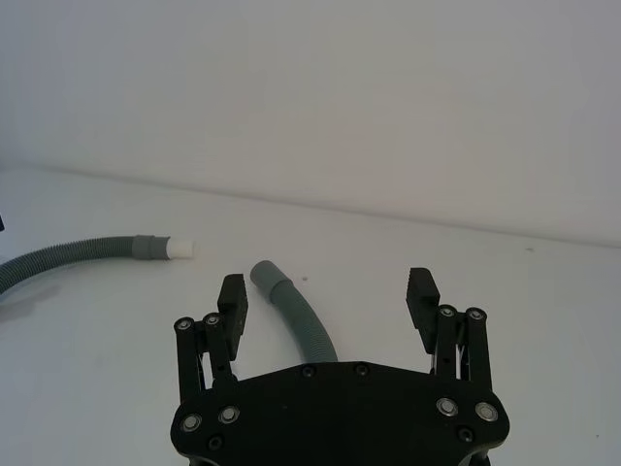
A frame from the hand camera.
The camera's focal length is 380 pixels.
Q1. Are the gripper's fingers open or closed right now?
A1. Open

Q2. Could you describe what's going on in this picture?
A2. A black two-fingered gripper reaches over a plain white surface with a pale wall behind it. Ribbed grey hose is visible in two places, with one end near the gripper and another off to the left.

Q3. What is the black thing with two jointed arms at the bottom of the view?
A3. A robotic gripper

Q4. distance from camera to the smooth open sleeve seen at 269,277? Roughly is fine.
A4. 328 millimetres

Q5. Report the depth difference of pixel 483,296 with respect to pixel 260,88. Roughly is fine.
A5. -120 millimetres

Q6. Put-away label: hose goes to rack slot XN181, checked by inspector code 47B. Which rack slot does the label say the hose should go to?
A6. The label says the hose goes to rack slot XN181.

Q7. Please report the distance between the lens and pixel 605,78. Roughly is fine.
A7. 349 millimetres

